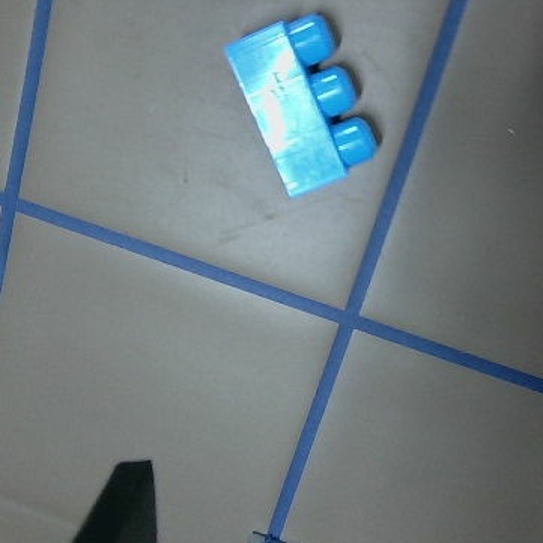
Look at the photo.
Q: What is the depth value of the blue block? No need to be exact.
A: 40 cm.
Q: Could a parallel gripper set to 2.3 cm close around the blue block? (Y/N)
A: N.
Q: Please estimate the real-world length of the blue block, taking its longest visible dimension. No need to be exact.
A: 9 cm.
